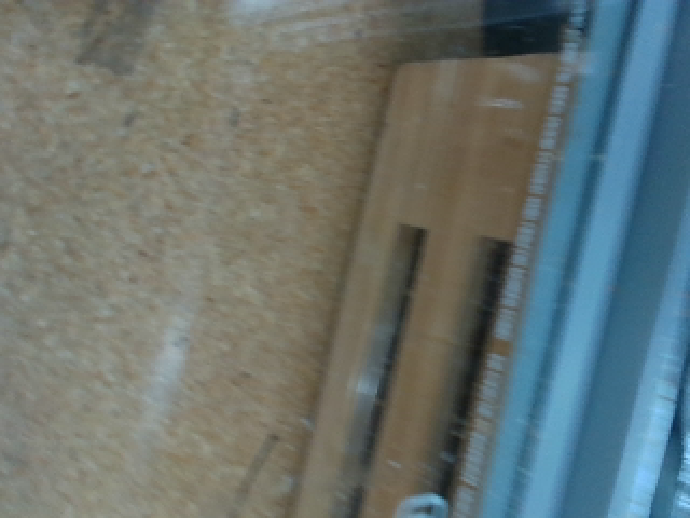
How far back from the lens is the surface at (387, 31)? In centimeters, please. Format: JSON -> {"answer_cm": 17.7}
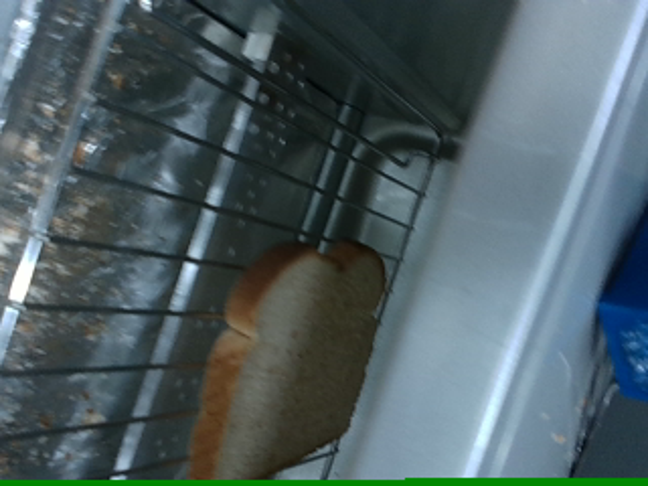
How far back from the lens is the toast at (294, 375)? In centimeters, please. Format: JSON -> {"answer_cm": 24.4}
